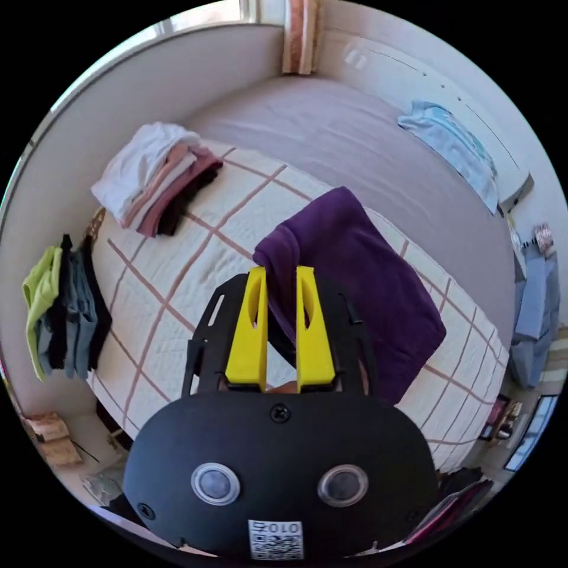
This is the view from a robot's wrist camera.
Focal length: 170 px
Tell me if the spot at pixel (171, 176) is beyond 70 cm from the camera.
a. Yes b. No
b
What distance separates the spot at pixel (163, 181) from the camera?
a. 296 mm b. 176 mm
a
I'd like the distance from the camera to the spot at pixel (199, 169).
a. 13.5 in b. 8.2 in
a
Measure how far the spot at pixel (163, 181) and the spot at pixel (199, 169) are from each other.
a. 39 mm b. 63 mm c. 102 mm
c
